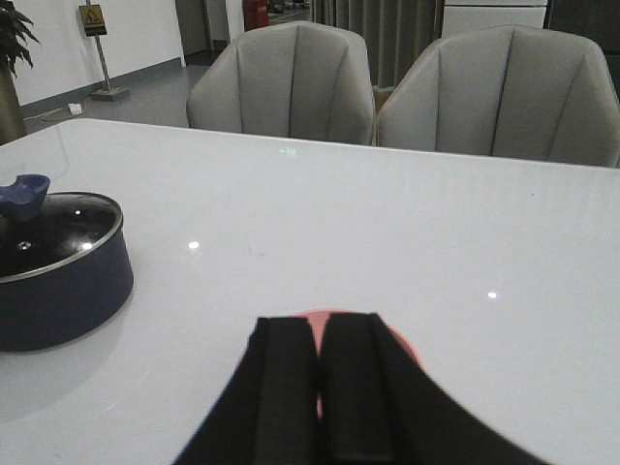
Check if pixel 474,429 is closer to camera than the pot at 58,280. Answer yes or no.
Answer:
yes
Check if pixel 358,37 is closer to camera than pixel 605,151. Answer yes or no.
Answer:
no
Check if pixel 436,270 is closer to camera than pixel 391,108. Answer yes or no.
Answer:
yes
